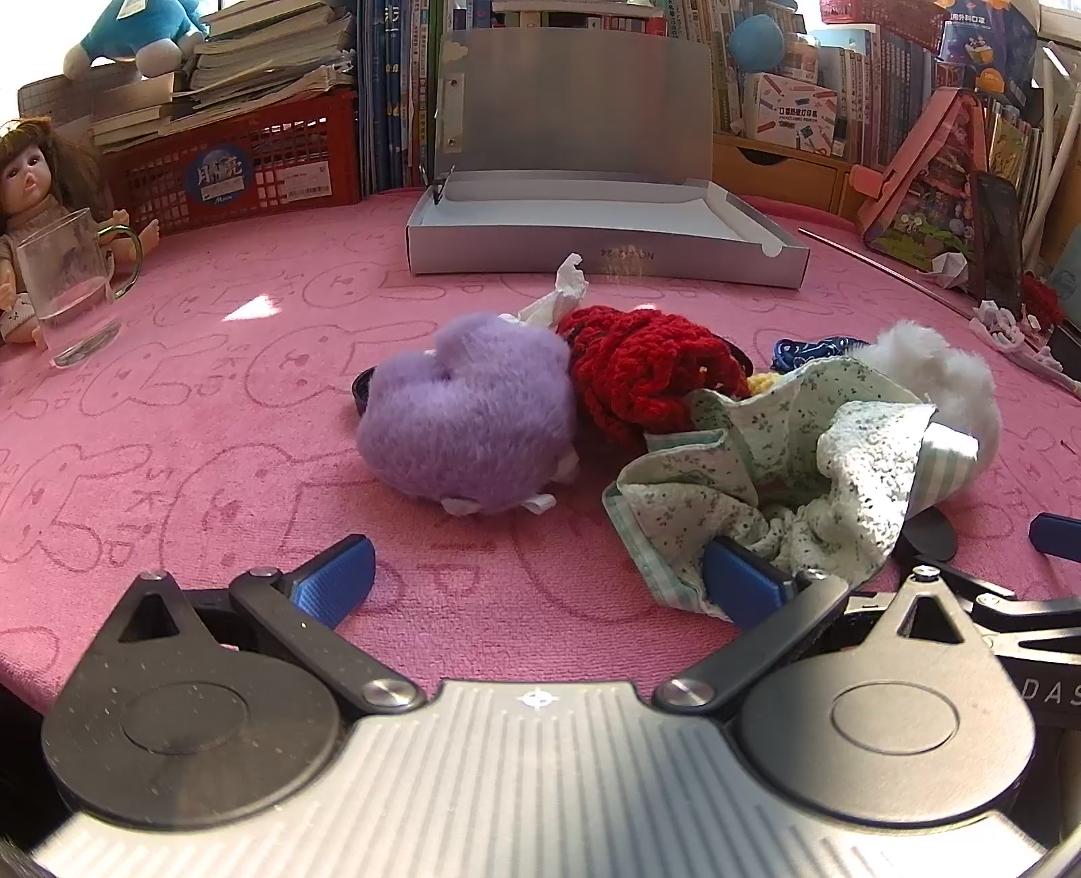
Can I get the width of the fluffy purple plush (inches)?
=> Approximately 3 inches.
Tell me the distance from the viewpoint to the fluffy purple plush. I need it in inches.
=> Approximately 6 inches.
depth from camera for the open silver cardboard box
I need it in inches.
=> Approximately 13 inches.
